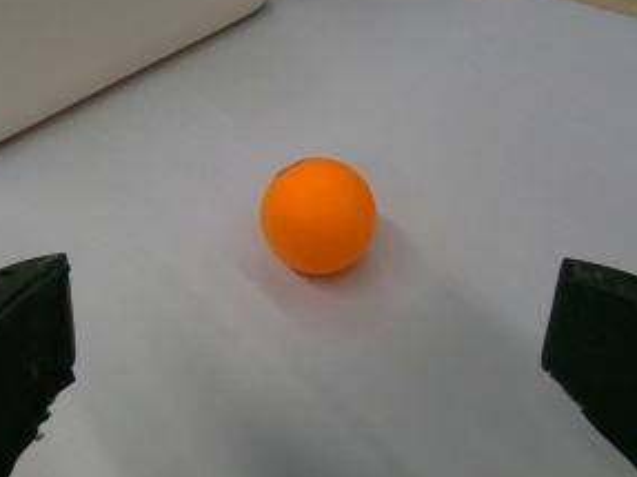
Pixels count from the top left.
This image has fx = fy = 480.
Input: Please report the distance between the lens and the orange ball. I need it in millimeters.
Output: Roughly 154 mm.
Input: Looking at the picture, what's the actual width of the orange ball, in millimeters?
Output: Roughly 39 mm.
